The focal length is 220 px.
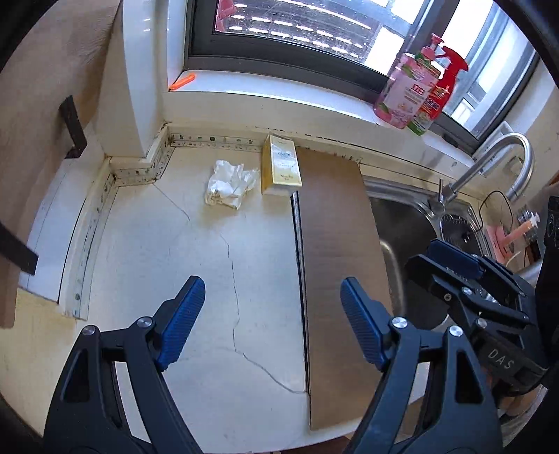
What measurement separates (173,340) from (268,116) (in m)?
0.420

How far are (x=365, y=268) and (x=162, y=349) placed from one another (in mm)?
355

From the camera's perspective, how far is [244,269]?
0.312 m

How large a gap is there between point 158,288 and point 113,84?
30.2cm

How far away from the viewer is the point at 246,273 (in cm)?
30.9

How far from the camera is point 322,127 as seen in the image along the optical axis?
43.3 cm

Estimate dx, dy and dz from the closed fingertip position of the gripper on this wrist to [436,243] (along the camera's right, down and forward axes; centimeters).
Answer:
(15.2, -1.4, 3.2)

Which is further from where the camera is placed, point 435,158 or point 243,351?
point 435,158

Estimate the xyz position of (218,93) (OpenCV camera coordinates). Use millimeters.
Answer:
(-104, -239, 347)

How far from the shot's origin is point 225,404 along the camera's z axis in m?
0.208

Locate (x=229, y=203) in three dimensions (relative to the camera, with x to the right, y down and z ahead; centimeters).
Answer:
(-7.3, -2.9, 34.5)

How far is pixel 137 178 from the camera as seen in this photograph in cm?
32.1

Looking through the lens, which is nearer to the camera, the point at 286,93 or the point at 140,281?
the point at 140,281

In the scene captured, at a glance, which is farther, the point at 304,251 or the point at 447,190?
the point at 447,190

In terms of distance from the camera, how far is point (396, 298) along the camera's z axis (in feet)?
1.814

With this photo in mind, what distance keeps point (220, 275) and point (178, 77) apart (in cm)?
40.0

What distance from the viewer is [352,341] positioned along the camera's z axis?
0.284 m

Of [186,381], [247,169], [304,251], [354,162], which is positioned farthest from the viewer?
[354,162]

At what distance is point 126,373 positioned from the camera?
190 mm

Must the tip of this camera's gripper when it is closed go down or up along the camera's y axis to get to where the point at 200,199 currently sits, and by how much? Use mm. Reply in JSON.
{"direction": "up", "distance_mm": 72}

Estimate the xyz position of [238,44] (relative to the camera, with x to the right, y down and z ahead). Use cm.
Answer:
(-8.4, -40.8, 37.5)

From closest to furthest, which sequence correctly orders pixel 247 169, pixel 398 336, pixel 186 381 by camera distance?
pixel 398 336 < pixel 186 381 < pixel 247 169

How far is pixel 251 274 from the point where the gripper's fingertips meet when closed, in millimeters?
188

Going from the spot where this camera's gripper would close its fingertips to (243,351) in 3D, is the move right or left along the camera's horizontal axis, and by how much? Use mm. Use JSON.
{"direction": "left", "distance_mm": 42}

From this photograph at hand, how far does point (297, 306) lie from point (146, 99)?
403 mm

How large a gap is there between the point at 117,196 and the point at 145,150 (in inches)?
3.74

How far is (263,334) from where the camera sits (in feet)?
0.888
